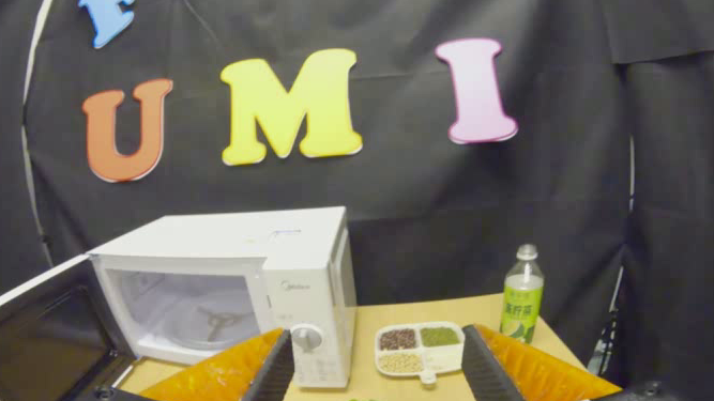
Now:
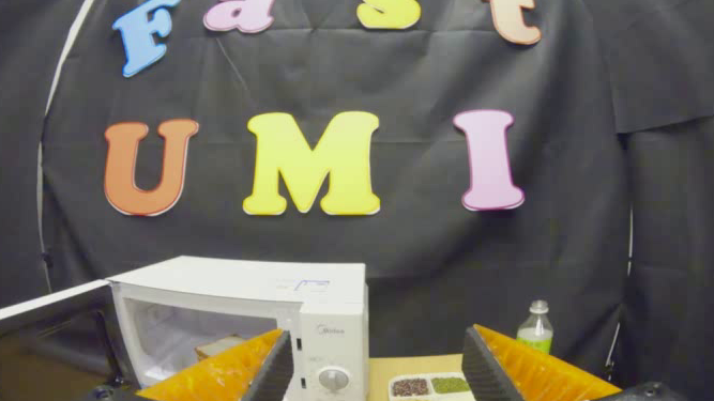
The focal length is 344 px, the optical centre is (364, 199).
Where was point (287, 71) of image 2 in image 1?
[256, 18]
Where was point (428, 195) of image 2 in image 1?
[413, 129]
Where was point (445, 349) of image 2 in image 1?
[436, 294]
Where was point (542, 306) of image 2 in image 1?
[530, 251]
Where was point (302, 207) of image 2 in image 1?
[281, 153]
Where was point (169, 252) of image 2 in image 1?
[154, 214]
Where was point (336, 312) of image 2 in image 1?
[301, 267]
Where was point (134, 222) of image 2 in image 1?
[119, 189]
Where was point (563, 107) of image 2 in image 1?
[554, 37]
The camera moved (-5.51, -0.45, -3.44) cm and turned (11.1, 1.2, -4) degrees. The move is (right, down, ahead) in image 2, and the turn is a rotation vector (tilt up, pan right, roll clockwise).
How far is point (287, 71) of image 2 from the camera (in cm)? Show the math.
In image 1: (256, 18)
Lens distortion: too large to triangulate
Depth: about 84.3 cm
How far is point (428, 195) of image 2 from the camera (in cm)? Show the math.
In image 1: (413, 129)
Lens distortion: too large to triangulate
Depth: about 81.7 cm
